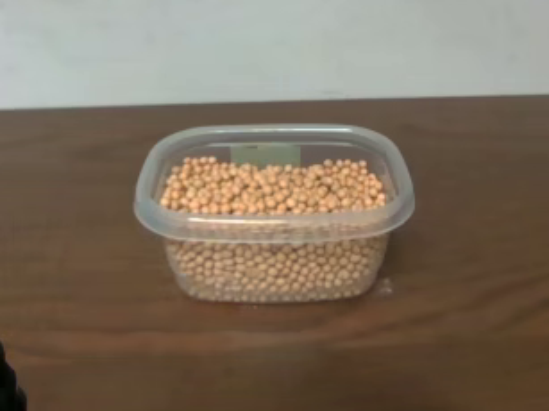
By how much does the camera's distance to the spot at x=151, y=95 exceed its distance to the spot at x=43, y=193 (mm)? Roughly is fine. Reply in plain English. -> Estimated 129 mm.
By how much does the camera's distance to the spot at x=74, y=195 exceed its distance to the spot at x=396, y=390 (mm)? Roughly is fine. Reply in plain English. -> Estimated 174 mm.
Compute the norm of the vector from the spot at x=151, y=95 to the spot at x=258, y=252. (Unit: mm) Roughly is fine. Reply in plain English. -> roughly 340 mm
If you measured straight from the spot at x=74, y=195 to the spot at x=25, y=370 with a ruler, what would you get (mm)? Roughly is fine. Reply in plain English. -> Around 182 mm, point to point.
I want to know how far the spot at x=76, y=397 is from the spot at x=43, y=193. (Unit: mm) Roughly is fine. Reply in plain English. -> approx 221 mm
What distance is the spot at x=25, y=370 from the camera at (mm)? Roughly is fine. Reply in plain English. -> Looks like 318 mm.
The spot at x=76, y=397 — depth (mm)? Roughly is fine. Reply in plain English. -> Somewhere near 301 mm.
